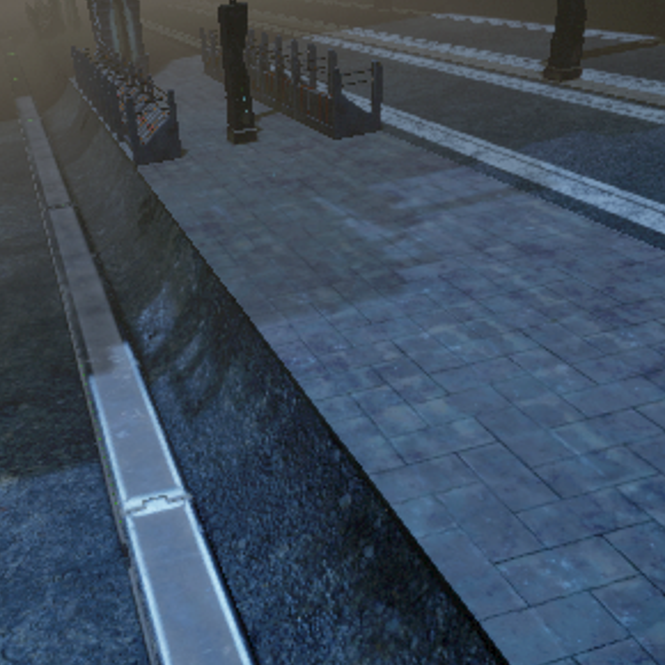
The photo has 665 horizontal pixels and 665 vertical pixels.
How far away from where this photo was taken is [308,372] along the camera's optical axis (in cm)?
761

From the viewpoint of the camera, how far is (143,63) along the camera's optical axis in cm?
2495

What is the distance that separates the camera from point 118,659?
557 cm

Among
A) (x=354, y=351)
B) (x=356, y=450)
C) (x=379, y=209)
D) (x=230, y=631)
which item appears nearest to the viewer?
(x=230, y=631)

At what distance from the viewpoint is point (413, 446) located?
643 cm

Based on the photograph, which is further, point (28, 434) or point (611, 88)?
point (611, 88)

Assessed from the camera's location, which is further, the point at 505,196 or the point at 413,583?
the point at 505,196

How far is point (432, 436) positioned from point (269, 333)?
261cm

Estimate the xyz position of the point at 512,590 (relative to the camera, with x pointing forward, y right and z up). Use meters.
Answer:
(4.94, 1.16, -1.74)

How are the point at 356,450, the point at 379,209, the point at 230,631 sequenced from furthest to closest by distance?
the point at 379,209 > the point at 356,450 > the point at 230,631

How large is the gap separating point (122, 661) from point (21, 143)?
21718mm

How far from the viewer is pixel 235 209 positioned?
12.5m

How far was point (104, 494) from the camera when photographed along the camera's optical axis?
755 centimetres

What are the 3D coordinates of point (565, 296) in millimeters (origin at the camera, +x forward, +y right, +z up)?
(8938, 2464, 287)

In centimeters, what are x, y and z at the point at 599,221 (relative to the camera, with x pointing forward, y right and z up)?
(1098, 339, 133)

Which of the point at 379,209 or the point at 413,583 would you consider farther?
the point at 379,209

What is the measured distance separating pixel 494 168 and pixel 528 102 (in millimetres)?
4761

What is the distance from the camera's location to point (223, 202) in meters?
12.8

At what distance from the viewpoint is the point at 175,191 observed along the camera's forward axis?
44.7ft

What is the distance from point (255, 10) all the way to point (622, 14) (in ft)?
73.8

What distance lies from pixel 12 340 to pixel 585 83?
45.2 feet

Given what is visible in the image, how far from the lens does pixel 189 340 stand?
997cm

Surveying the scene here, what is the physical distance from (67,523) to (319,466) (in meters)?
2.75
